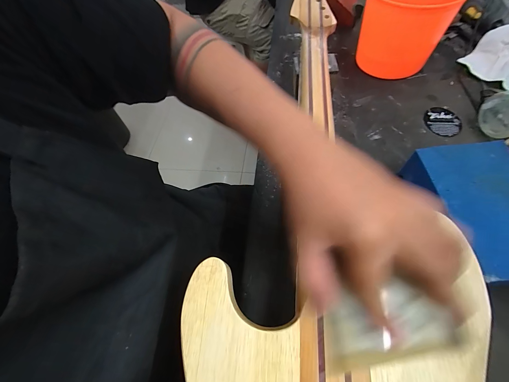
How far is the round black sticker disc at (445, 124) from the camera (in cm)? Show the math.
Edges: (424, 122), (462, 122)
Real span ≈ 6.2 cm
Apparent span = 462 - 424 = 38 px
Focal length ≈ 230 px
Depth = focal length × real span / apparent span = 230 × 6.2 / 38 = 37.5 cm
